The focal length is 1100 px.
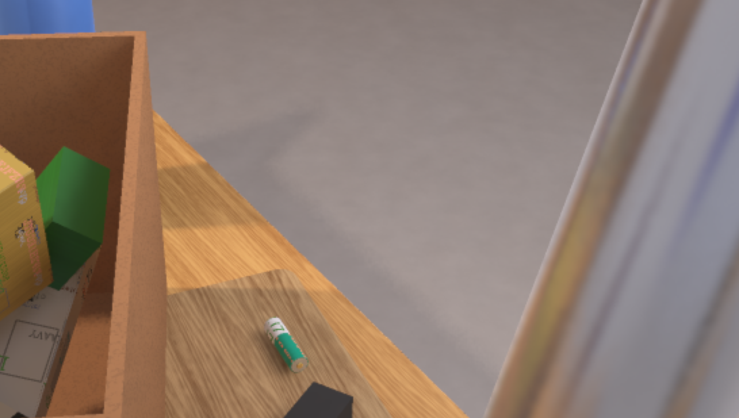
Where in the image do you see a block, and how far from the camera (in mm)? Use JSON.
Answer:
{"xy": [72, 211], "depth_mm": 616}

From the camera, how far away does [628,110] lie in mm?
294

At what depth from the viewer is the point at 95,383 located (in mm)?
771

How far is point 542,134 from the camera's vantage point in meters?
2.58

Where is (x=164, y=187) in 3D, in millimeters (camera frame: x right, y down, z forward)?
(-186, -20, 995)

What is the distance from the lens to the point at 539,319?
32.5cm

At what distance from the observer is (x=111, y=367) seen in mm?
466

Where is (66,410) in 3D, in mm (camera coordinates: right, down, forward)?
(-208, 138, 747)

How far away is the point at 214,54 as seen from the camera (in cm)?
287.6

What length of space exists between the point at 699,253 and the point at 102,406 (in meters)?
0.55

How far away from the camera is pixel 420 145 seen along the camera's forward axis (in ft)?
8.27

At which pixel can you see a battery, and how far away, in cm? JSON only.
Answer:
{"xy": [286, 345], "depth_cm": 79.7}

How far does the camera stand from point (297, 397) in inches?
30.40
